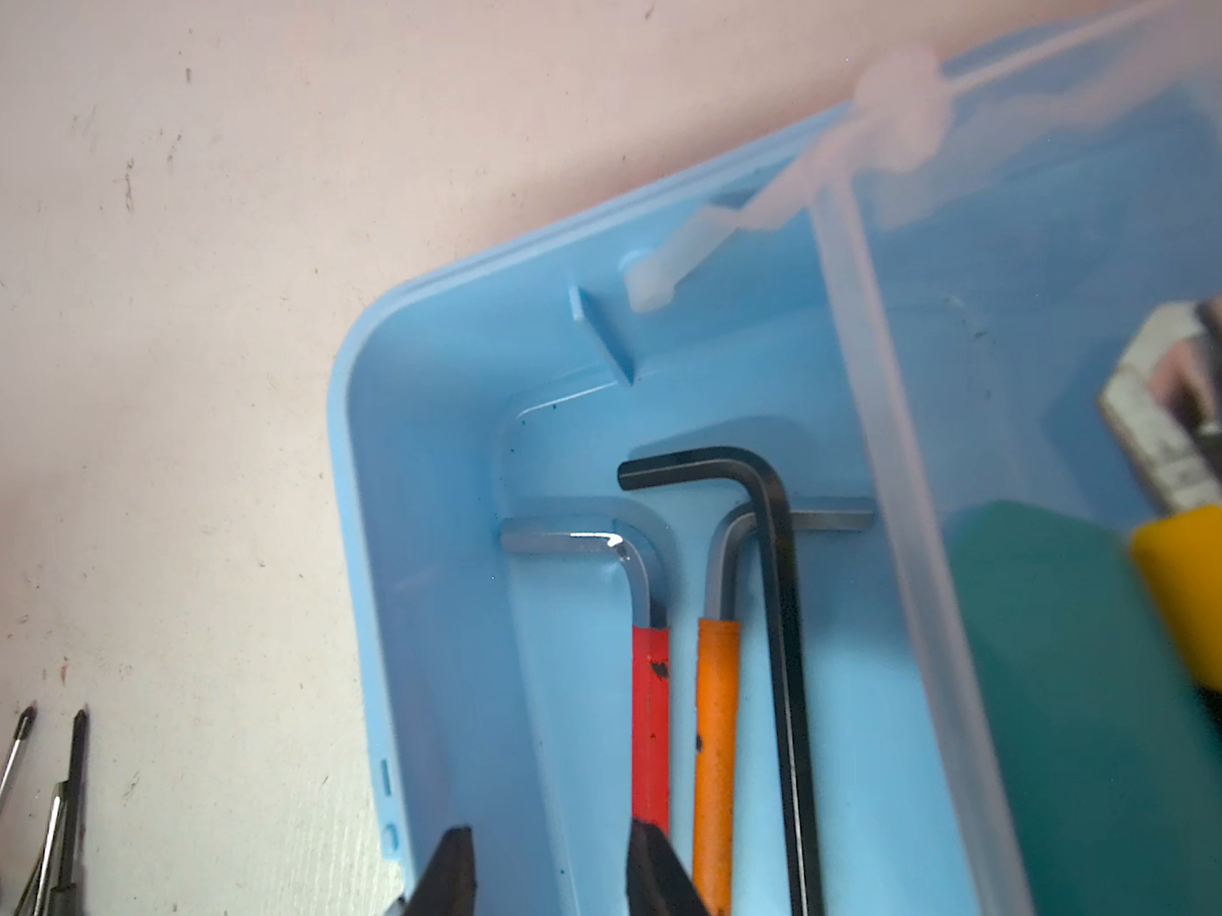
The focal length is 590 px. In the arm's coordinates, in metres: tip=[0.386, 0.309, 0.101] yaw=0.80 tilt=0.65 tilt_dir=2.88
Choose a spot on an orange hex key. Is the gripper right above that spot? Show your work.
Orange hex key: pixel (717, 728)
Spot straight below the gripper: (632, 735)
Error right in the picture ~ 0.024 m
Error up in the picture ~ 0.004 m
Picture right, in the arm's axes = (cos(yaw), sin(yaw)) = (cos(0.80), sin(0.80)) = (0.697, 0.717)
Picture up, in the arm's axes = (-sin(yaw), cos(yaw)) = (-0.717, 0.697)
Move = error right * picture right + error up * picture up = 0.024 * (0.697, 0.717) + 0.004 * (-0.717, 0.697) = (0.014, 0.020) m
Goal = tip + move = (0.386, 0.309) + (0.014, 0.020) = (0.400, 0.329) m
Distance to move = sqrt(0.014**2 + 0.020**2) = 0.024 m
Lined up (within 0.02 m)? 0.024 >= 0.02, so no
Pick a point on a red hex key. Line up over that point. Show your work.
Red hex key: pixel (650, 710)
Spot straight below the gripper: (632, 735)
Error right in the picture ~ 0.006 m
Error up in the picture ~ 0.007 m
Picture right, in the arm's axes = (cos(yaw), sin(yaw)) = (cos(0.80), sin(0.80)) = (0.697, 0.717)
Picture up, in the arm's axes = (-sin(yaw), cos(yaw)) = (-0.717, 0.697)
Move = error right * picture right + error up * picture up = 0.006 * (0.697, 0.717) + 0.007 * (-0.717, 0.697) = (-0.001, 0.009) m
Goal = tip + move = (0.386, 0.309) + (-0.001, 0.009) = (0.385, 0.318) m
Distance to move = sqrt((-0.001)**2 + 0.009**2) = 0.009 m
Already lined up (within 0.02 m)? 0.009 < 0.02, so yes
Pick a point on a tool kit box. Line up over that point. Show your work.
Tool kit box: pixel (371, 546)
Spot straight below the gripper: (632, 735)
Error right in the picture ~ -0.042 m
Error up in the picture ~ 0.049 m
Picture right, in the arm's axes = (cos(yaw), sin(yaw)) = (cos(0.80), sin(0.80)) = (0.697, 0.717)
Picture up, in the arm's axes = (-sin(yaw), cos(yaw)) = (-0.717, 0.697)
Move = error right * picture right + error up * picture up = -0.042 * (0.697, 0.717) + 0.049 * (-0.717, 0.697) = (-0.064, 0.004) m
Goal = tip + move = (0.386, 0.309) + (-0.064, 0.004) = (0.322, 0.313) m
Distance to move = sqrt((-0.064)**2 + 0.004**2) = 0.064 m
Already lined up (within 0.02 m)? 0.064 >= 0.02, so no
